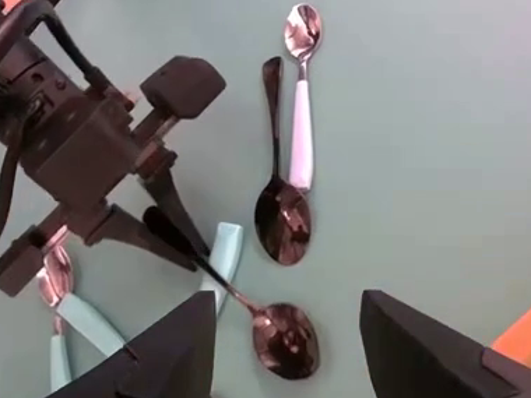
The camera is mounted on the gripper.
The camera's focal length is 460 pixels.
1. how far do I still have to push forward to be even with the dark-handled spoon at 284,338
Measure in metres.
I'd say 0.14 m.
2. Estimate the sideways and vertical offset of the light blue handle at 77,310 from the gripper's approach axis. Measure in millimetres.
Go 151 mm to the left and 120 mm down.
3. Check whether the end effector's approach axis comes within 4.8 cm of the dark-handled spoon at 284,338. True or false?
false
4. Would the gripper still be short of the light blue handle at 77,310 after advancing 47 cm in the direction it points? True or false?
false
